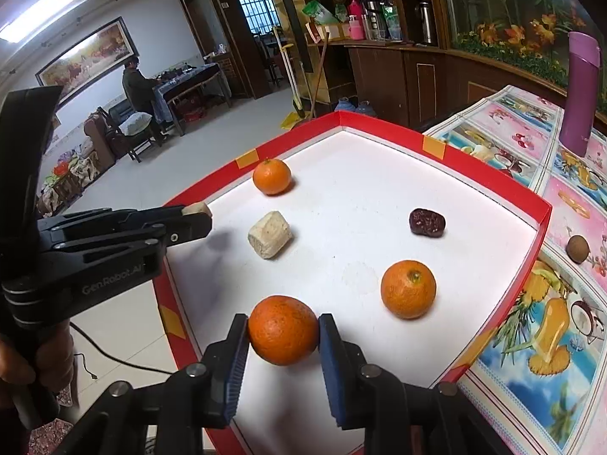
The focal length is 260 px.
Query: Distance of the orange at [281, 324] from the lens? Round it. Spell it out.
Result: Four inches.
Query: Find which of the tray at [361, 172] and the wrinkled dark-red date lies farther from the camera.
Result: The tray.
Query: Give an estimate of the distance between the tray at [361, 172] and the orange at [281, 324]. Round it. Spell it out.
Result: Seven inches.
